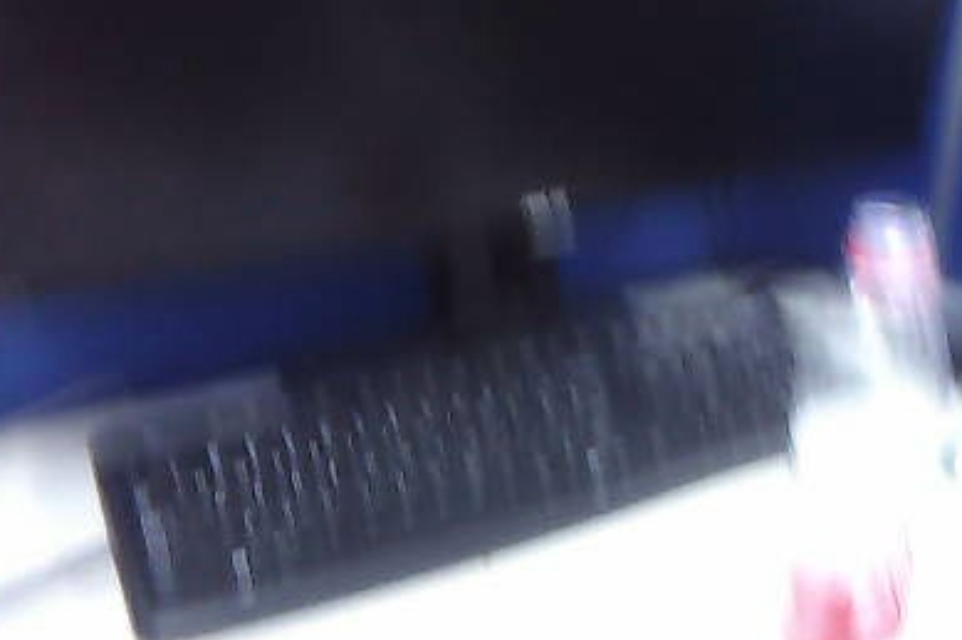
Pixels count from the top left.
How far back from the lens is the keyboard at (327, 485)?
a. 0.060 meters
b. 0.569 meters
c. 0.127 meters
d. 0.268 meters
b
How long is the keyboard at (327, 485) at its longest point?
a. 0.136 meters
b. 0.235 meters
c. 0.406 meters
c
